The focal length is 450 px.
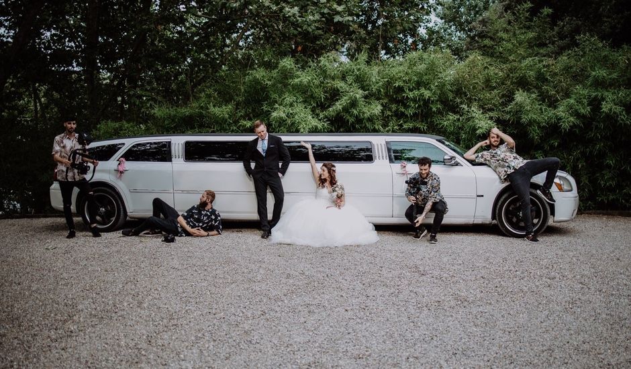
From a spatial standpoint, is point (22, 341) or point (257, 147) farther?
point (257, 147)

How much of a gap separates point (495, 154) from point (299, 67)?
5236 millimetres

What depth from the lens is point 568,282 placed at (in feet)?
15.4

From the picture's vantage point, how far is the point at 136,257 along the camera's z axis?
5.79m

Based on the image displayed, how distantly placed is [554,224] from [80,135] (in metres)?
8.36

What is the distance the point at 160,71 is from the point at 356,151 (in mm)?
7118

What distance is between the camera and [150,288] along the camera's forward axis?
4.52 metres

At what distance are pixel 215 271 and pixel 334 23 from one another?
833 cm

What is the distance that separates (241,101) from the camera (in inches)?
386

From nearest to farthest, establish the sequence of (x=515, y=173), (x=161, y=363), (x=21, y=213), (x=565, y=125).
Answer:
(x=161, y=363) → (x=515, y=173) → (x=565, y=125) → (x=21, y=213)

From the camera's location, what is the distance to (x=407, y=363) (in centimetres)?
297

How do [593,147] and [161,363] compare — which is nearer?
[161,363]

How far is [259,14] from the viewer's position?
429 inches

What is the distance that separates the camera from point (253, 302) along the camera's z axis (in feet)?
13.5

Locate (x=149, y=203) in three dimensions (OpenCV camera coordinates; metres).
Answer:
(-2.84, 0.33, 7.63)

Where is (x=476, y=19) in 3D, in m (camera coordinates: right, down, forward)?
(8.05, -8.28, 22.33)

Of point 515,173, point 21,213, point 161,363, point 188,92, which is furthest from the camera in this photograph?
point 188,92

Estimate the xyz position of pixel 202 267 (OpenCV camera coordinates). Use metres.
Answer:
(-1.34, 0.98, 5.30)

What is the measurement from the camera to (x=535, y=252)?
5.95 meters

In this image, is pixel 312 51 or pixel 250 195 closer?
pixel 250 195

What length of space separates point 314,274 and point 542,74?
7.32 m

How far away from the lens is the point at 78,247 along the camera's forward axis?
21.0 feet

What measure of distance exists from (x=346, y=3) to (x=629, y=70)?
241 inches
